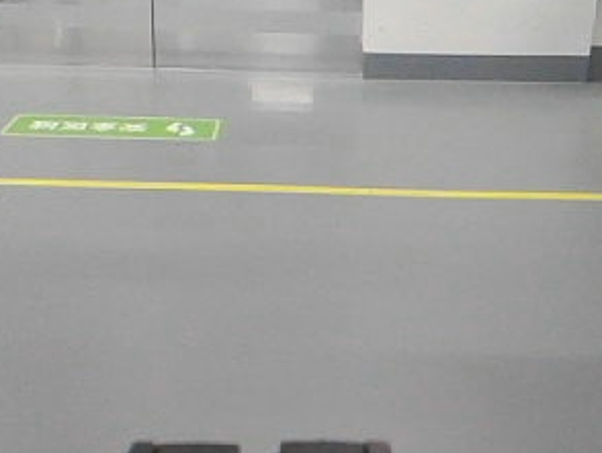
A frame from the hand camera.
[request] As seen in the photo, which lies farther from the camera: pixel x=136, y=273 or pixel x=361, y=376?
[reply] pixel x=136, y=273
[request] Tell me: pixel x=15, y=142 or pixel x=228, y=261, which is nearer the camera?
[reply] pixel x=228, y=261
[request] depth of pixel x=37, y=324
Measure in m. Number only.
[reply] 2.15
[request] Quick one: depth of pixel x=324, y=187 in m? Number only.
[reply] 3.01
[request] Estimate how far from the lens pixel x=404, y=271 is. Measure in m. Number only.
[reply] 2.46
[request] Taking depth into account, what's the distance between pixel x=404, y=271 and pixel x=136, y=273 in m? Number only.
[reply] 0.65
